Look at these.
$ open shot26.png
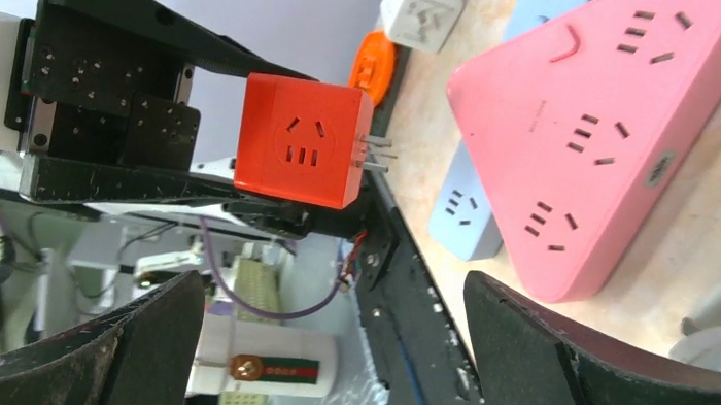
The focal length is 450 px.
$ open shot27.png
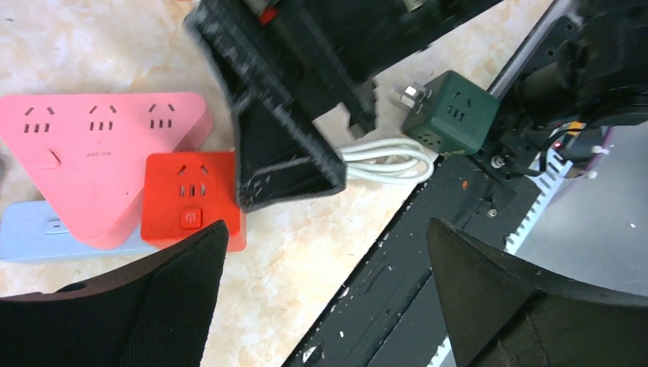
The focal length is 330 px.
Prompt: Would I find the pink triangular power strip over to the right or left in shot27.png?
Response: left

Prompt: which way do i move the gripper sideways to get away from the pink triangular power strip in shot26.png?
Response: left

